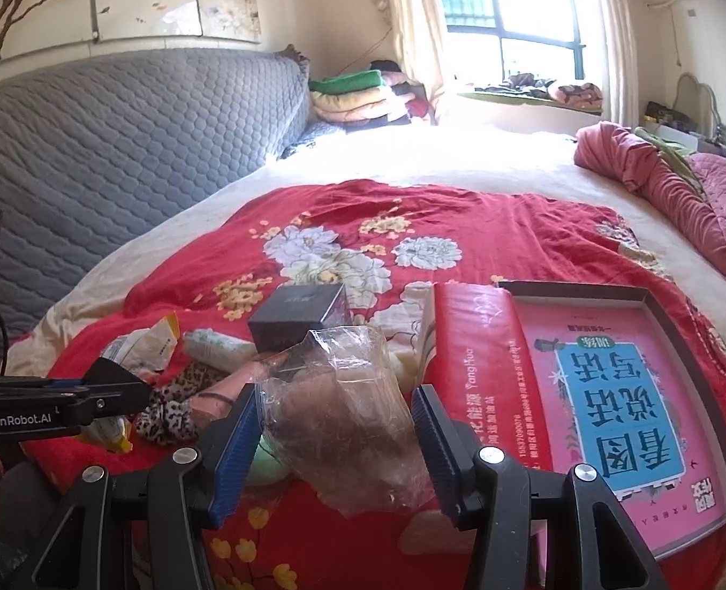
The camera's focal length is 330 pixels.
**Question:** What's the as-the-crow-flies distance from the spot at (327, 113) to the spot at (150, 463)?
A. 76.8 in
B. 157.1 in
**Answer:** A. 76.8 in

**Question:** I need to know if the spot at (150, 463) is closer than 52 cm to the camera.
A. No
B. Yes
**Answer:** B. Yes

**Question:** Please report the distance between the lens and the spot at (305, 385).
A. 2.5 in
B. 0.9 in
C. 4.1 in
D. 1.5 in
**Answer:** C. 4.1 in

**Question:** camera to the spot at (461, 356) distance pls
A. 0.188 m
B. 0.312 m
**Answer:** A. 0.188 m

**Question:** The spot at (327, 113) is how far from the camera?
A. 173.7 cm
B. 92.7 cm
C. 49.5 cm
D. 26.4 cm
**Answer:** A. 173.7 cm

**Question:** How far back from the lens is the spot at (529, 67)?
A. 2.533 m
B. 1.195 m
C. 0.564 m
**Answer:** A. 2.533 m

